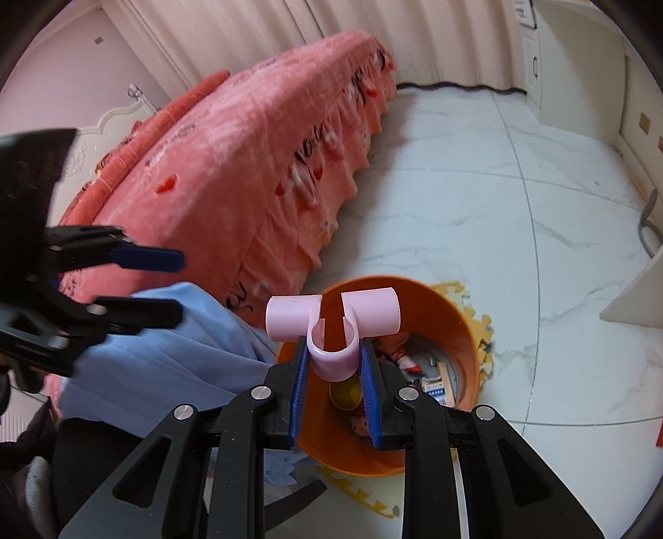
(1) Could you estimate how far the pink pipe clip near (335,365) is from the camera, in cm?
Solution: The camera is 10.8 cm from the pink pipe clip near (335,365).
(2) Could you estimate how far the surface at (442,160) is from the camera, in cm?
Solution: The camera is 84.4 cm from the surface at (442,160).
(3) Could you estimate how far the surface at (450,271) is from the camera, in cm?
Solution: The camera is 63.4 cm from the surface at (450,271).
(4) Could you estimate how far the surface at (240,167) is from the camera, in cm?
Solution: The camera is 40.4 cm from the surface at (240,167).
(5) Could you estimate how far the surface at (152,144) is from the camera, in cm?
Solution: The camera is 95.4 cm from the surface at (152,144).
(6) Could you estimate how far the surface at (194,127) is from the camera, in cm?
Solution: The camera is 49.3 cm from the surface at (194,127).
